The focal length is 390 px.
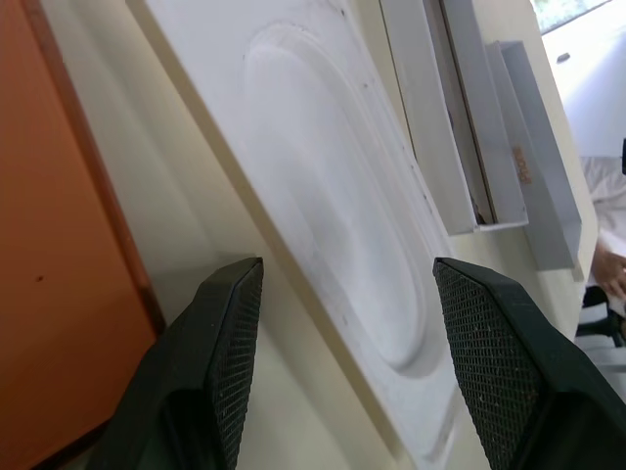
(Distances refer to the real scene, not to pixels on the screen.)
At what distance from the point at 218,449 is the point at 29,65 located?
3.10 inches

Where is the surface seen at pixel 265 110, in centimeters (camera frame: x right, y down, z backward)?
(-1.6, -4.1, -12.4)

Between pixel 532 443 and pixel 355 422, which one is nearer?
pixel 532 443

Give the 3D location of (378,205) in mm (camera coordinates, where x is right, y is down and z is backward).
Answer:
(27, -13, -162)

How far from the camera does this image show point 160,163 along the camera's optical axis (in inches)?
3.77

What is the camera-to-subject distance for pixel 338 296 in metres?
0.125

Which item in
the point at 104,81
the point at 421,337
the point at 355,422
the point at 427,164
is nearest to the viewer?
the point at 104,81

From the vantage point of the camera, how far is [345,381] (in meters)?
0.121

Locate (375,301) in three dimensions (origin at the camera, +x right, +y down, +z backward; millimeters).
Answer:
(22, 24, -142)

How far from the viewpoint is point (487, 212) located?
10.58 inches

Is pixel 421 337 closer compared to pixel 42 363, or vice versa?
pixel 42 363

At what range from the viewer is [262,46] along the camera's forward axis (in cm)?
13.1

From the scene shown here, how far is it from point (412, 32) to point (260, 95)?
141 millimetres

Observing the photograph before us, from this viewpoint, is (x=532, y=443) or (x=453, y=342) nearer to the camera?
(x=532, y=443)

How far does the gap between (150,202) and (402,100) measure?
0.169 metres

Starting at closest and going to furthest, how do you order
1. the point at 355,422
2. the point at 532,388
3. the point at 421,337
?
the point at 532,388 < the point at 355,422 < the point at 421,337

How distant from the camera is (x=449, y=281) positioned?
96 millimetres

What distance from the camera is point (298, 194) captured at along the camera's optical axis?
0.124 metres

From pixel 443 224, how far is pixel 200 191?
0.441 ft

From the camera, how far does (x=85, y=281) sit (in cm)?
7.0

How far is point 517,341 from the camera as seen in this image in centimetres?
6.5

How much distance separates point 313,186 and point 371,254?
0.120ft

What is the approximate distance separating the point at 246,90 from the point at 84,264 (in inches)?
2.88
